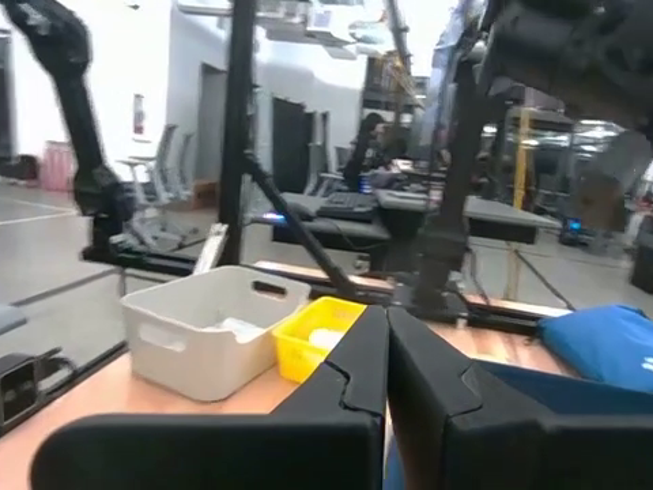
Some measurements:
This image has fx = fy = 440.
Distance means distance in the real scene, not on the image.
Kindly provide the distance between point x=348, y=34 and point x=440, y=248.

Approx. 4.400 m.

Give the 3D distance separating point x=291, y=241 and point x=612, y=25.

Approx. 0.934 m.

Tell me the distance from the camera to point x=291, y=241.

Approx. 1.126 m.

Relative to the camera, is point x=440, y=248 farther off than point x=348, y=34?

No.

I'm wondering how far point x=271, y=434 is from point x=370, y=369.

Approx. 0.039 m.

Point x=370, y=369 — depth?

Approx. 0.071 m.

